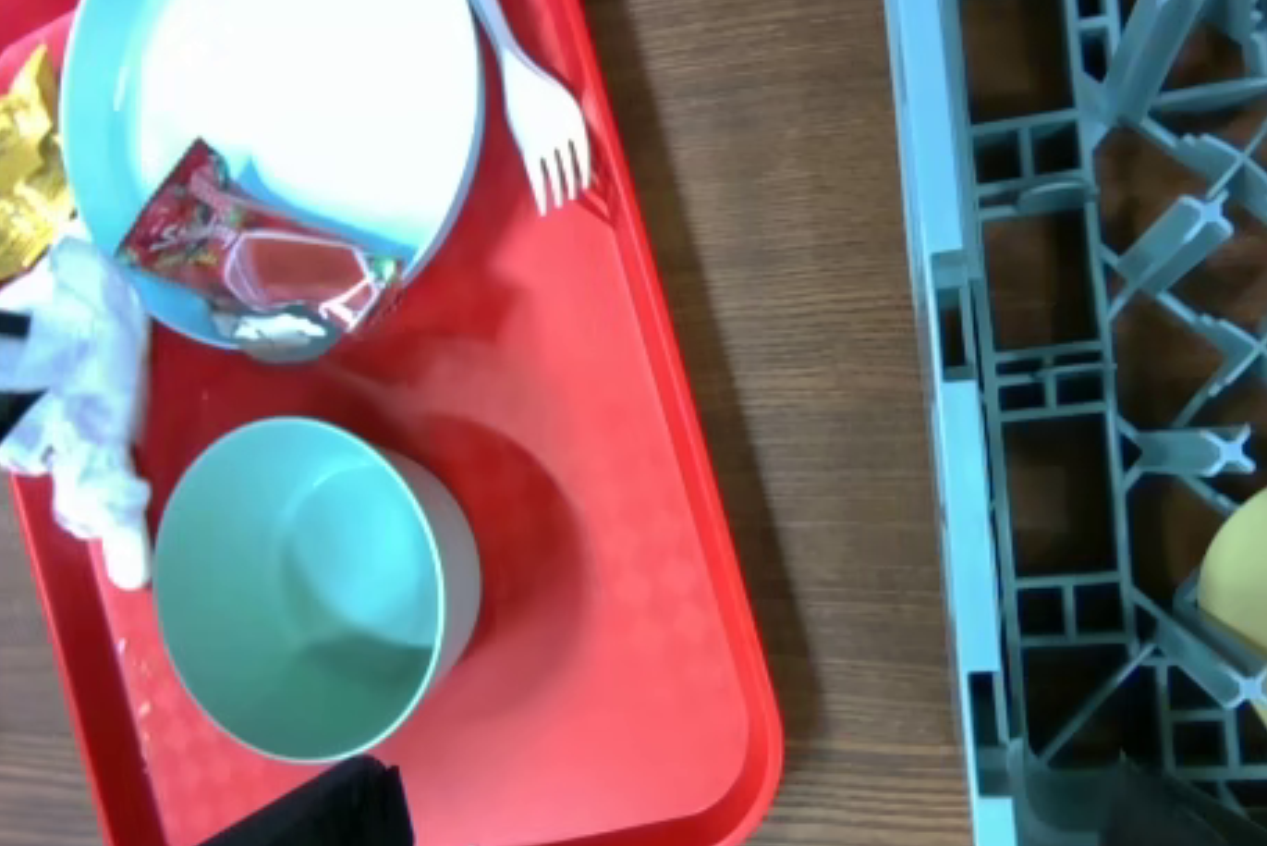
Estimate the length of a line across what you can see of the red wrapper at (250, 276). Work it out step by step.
Actual size ~ 4.6 cm
Opposite edges: (220, 325), (287, 217)
Size in the image = sqrt((287 - 220)**2 + (325 - 217)**2) = 127 px
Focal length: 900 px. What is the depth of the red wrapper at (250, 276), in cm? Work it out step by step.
Depth = focal length * actual size / size in the image = 900 * 4.6 / 127 = 32.6 cm
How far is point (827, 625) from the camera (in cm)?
31.3
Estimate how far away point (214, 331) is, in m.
0.329
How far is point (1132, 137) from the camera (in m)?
0.279
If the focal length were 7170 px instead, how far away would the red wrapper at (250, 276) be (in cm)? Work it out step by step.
Depth = focal length * actual size / size in the image = 7170 * 4.6 / 127 = 259.7 cm
